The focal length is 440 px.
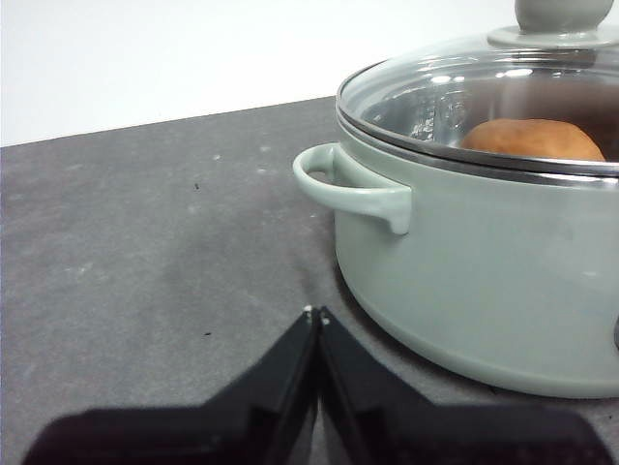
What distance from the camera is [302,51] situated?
0.75 m

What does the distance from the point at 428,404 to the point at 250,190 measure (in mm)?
429

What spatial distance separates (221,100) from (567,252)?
67.9 cm

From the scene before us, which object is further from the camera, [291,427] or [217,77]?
[217,77]

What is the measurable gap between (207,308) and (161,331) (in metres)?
0.04

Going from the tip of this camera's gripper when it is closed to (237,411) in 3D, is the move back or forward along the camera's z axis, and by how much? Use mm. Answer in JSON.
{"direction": "back", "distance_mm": 76}

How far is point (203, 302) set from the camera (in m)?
0.33

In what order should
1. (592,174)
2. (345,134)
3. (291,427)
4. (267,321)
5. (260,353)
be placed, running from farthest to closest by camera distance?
(267,321) > (260,353) > (345,134) > (592,174) > (291,427)

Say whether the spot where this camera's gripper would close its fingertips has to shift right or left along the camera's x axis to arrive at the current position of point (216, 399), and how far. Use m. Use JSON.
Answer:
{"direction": "left", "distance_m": 0.019}

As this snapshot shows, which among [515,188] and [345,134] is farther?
[345,134]

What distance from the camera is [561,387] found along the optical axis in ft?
0.68

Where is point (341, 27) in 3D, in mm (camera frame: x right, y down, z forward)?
(42, -347, 745)

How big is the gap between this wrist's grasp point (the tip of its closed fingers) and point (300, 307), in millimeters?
187

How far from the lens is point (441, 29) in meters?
0.79

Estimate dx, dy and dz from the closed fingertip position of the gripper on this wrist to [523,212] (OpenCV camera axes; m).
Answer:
(0.081, -0.035, 0.040)

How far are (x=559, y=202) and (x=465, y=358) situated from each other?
9.5 cm

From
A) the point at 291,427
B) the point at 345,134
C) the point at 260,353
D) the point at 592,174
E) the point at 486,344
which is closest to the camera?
the point at 291,427

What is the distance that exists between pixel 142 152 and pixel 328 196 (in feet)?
1.62

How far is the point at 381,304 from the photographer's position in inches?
10.01

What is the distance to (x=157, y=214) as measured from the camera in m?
0.46

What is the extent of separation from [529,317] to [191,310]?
22.8 centimetres

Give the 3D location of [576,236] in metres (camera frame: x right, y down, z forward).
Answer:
(0.100, 0.001, 0.169)

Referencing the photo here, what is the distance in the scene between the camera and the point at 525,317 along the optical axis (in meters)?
0.19

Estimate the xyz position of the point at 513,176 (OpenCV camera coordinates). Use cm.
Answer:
(7.5, -2.2, 16.9)

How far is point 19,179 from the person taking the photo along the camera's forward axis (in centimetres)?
56.8

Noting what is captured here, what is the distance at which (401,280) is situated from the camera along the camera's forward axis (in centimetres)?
23.0

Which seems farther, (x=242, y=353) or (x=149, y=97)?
(x=149, y=97)
